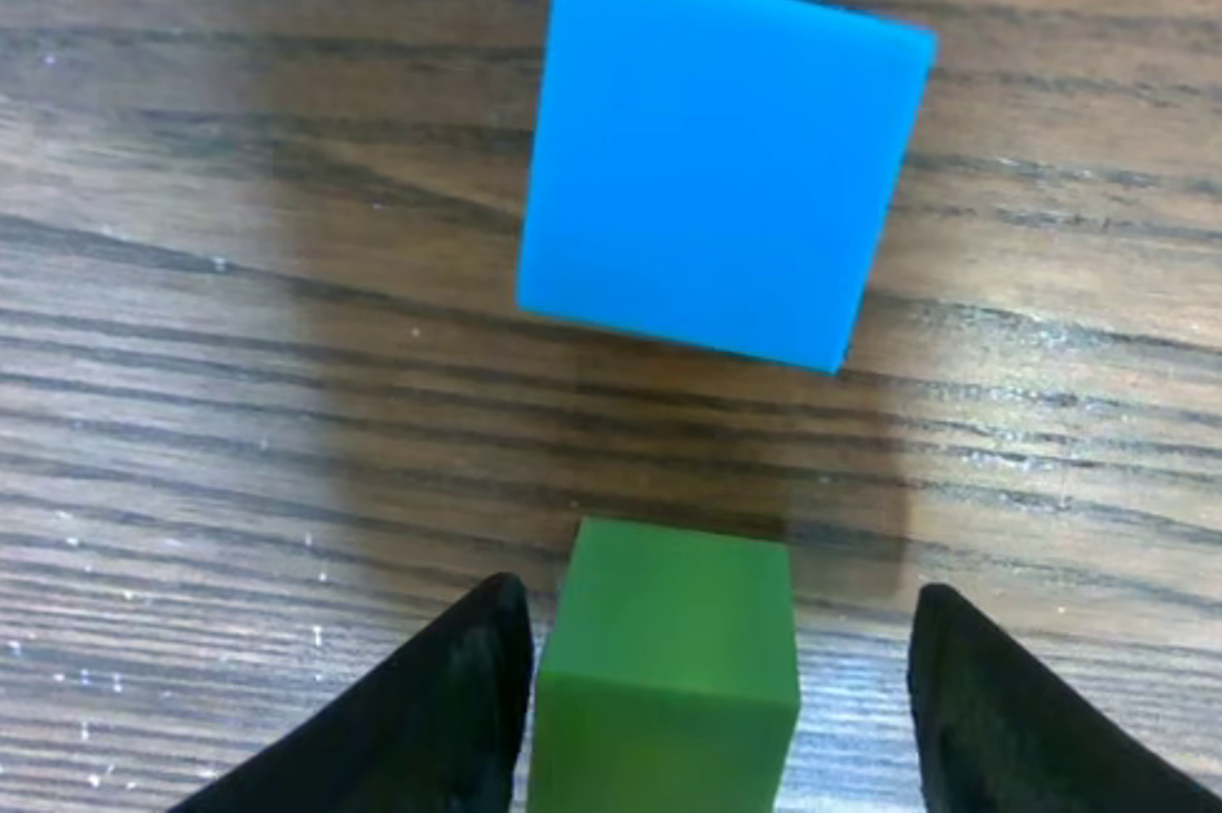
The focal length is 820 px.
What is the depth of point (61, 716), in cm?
11.7
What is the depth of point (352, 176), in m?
0.087
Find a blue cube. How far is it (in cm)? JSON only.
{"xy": [731, 96], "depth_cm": 5.7}
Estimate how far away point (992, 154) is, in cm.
8.5
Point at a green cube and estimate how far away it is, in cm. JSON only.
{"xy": [671, 696], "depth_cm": 7.9}
